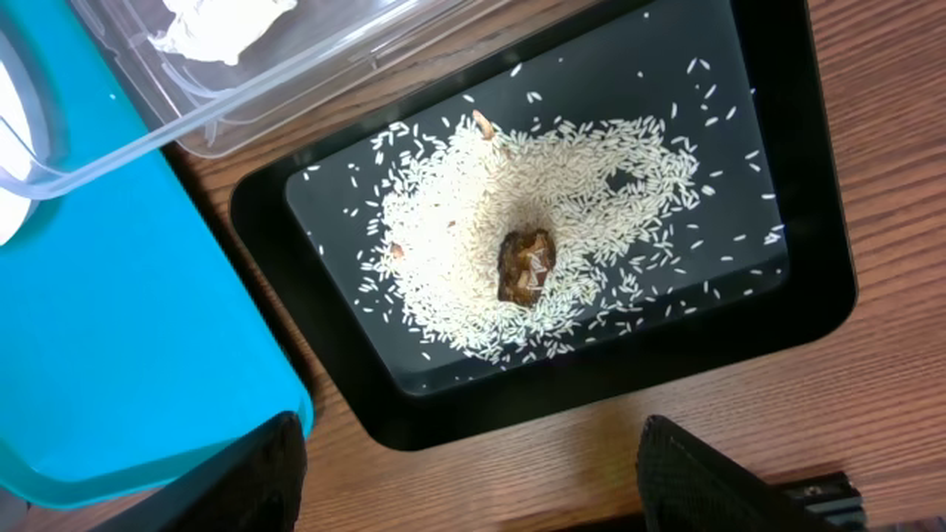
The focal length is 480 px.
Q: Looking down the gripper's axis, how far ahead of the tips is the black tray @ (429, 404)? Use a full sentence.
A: In the pointing direction, the distance still to close between the jaws and the black tray @ (429, 404) is 0.182 metres.
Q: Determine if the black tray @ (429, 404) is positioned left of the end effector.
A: Yep.
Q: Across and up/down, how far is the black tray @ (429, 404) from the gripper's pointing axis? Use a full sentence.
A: The in-plane displacement from the gripper axis to the black tray @ (429, 404) amounts to 0.028 metres left and 0.148 metres down.
